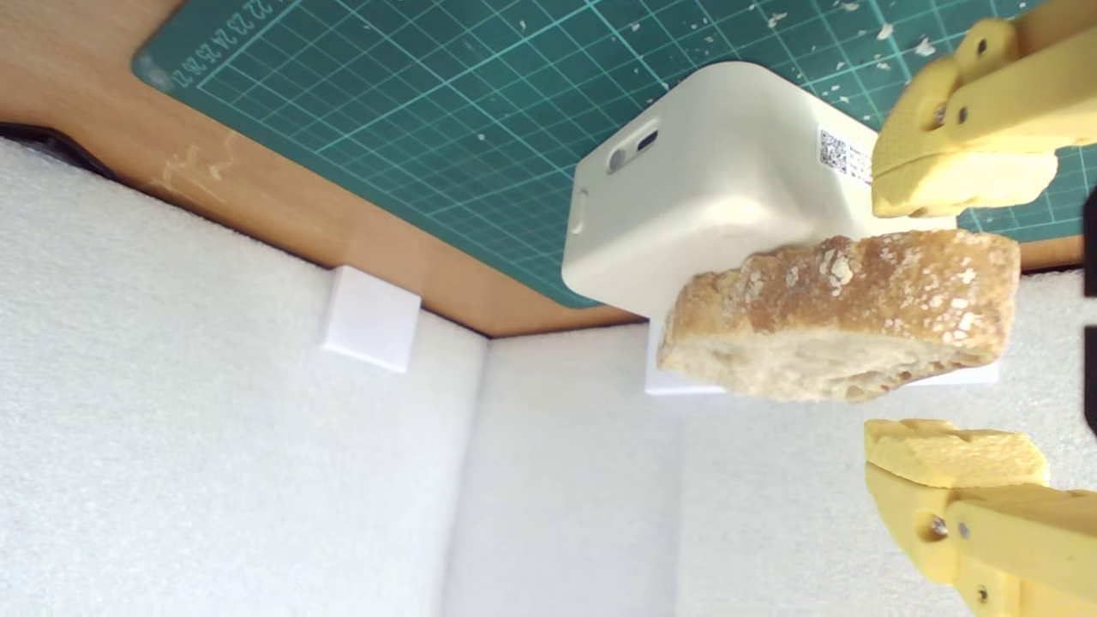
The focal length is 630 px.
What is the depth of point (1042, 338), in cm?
31.7
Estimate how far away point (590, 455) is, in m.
0.492
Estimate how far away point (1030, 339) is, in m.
0.321
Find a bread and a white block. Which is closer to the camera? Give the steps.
Bread: pixel (843, 318), depth ≈ 19.4 cm
White block: pixel (371, 318), depth ≈ 50.7 cm
Comparison: 19.4 < 50.7
Answer: bread
